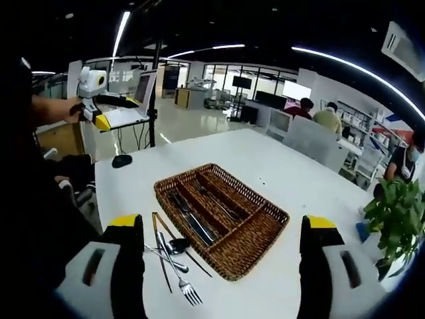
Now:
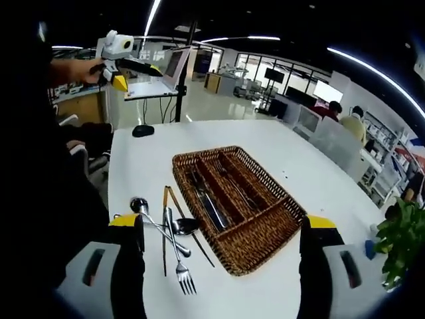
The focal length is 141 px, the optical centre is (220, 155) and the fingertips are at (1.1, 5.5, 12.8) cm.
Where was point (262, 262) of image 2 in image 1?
[253, 265]
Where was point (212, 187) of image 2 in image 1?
[194, 206]
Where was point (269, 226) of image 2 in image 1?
[254, 232]
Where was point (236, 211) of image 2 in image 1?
[220, 225]
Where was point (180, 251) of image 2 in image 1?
[178, 268]
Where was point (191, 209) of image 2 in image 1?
[180, 229]
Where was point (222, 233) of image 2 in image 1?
[212, 246]
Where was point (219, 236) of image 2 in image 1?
[209, 249]
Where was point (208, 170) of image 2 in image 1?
[188, 191]
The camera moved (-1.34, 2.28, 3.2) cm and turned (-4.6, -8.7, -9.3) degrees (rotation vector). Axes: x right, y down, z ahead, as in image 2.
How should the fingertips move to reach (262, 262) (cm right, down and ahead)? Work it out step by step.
Match in image 1: (253, 265)
Lens distortion: too large to triangulate
Depth ≈ 19.8 cm
Right of the camera ≈ 8.0 cm
Down from the camera ≈ 20.1 cm
From the fingertips = (right, down, depth) - fingertips = (8.0, 20.1, 19.8) - (1.1, 5.5, 12.8) = (6.9, 14.6, 7.0) cm
If I closed now, would that point be between the fingertips? no
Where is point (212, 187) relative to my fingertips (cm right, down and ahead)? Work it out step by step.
Match in image 1: (194, 206)
Lens distortion: small
Corrected for the turn = (194, 206) rotated by (4.6, 8.7, 9.3) degrees = (209, 190)
Disparity in x = 209 - 212 = -3 px, too small to triangulate
Depth ≈ 38.2 cm
Right of the camera ≈ -2.2 cm
Down from the camera ≈ 8.9 cm
From the fingertips = (right, down, depth) - fingertips = (-2.2, 8.9, 38.2) - (1.1, 5.5, 12.8) = (-3.3, 3.4, 25.4) cm
If I closed now, would that point be between the fingertips? no
